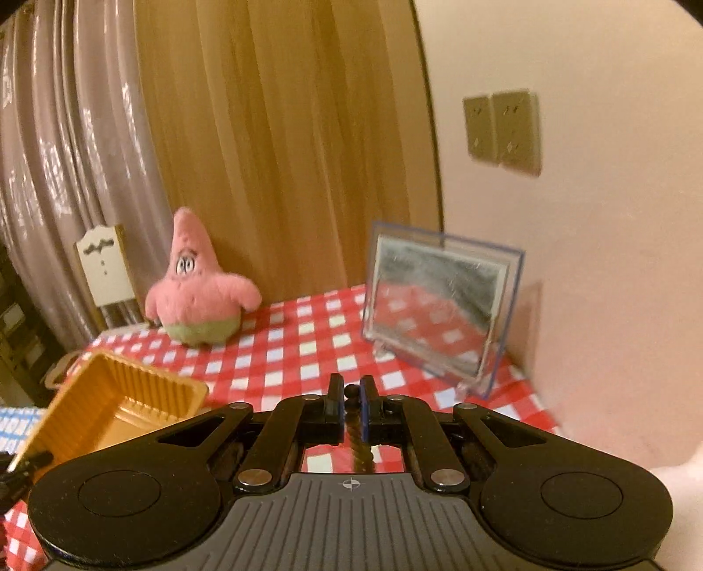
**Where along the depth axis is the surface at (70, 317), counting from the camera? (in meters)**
1.481 m, roughly.

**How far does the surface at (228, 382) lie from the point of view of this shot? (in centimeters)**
I'd estimate 47.1 cm.

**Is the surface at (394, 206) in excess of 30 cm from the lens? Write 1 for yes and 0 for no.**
1

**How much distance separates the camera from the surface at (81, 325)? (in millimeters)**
1500 mm, roughly.

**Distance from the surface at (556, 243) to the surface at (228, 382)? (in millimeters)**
roughly 473 mm

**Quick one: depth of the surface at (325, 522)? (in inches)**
Close to 1.8 in.

